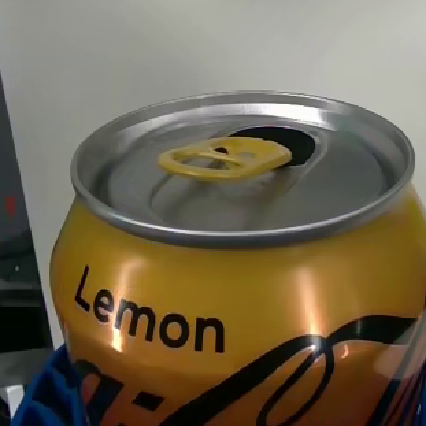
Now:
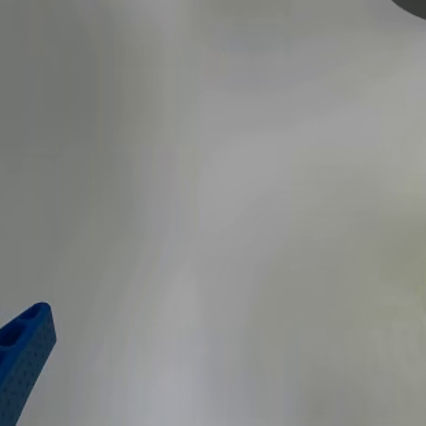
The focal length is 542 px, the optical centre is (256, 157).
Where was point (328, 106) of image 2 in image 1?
[398, 11]
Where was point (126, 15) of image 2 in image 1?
[160, 18]
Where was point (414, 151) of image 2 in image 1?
out of view
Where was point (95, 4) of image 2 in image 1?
[126, 22]
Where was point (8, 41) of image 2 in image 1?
[62, 92]
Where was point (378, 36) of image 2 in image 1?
out of view
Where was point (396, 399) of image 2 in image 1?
out of view
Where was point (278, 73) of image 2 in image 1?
[333, 3]
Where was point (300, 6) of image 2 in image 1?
out of view
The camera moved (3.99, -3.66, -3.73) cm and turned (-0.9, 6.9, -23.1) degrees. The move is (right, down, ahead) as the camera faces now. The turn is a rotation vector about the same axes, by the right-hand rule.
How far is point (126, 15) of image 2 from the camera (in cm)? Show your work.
Same point in image 1: (160, 18)
Lens distortion: small
With the camera's turn undone = (160, 18) rotated by (0.9, -6.9, 23.1) degrees = (159, -35)
Shift in y = -35 − 15 = -50 px
Pixels from centre = -35 − 157 = -192 px
Depth = (focal length × move down − pixels from centre × move ahead) / shift = (542 × (-3.66) − (-192) × (-3.73)) / (-50) = (-1983.72 − 716.16) / (-50) = -2699.88 / (-50) = 54.0 cm
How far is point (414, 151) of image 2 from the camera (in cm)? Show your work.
Same point in image 1: out of view, so can't triangulate
Depth by eye ≈ 48.8 cm
